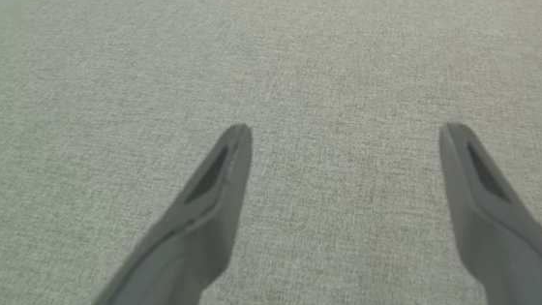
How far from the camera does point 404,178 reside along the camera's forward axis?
0.210m

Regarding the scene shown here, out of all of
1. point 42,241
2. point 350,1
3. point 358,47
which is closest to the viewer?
point 42,241

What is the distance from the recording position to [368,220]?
197 mm

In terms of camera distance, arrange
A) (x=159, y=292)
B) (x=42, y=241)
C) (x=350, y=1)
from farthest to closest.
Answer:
(x=350, y=1) → (x=42, y=241) → (x=159, y=292)

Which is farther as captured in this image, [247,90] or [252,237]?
[247,90]

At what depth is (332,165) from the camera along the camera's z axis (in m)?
0.218

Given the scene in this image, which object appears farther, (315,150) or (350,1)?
(350,1)

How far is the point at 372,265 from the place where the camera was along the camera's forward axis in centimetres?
18.5

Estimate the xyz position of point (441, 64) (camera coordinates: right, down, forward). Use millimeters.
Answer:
(101, -52, 263)

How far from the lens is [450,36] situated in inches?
11.30

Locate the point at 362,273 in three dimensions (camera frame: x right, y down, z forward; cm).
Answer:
(3.6, 4.8, 18.3)

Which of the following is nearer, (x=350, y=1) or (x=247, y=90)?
(x=247, y=90)

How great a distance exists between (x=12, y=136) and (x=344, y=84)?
172 millimetres

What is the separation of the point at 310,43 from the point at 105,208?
0.152 m

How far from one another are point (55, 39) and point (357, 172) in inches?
8.77

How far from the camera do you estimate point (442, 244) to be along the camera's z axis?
0.187m

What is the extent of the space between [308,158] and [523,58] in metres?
0.155

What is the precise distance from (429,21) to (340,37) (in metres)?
0.067

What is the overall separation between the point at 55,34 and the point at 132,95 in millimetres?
100

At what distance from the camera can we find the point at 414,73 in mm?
259

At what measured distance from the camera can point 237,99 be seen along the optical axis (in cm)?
25.3

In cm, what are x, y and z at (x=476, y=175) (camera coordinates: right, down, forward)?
(4.0, 0.5, 8.6)

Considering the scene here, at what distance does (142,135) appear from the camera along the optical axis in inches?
9.46
